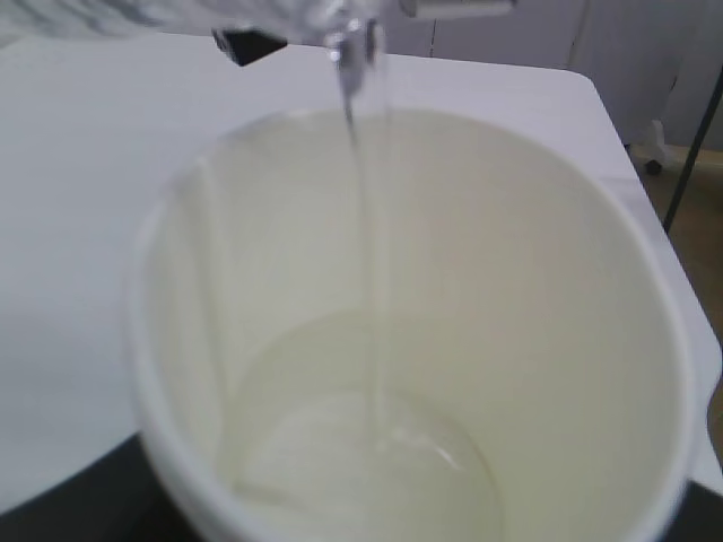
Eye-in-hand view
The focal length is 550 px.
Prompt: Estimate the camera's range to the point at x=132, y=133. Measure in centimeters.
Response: 41.7 centimeters.

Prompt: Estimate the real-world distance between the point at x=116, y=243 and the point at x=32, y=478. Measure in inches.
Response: 5.6 inches.

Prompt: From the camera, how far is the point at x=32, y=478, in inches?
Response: 8.1 inches.

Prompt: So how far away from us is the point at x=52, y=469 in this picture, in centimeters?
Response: 21.0 centimeters.

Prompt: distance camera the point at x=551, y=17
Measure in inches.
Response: 57.3 inches.

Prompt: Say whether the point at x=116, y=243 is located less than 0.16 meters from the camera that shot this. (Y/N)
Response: N.

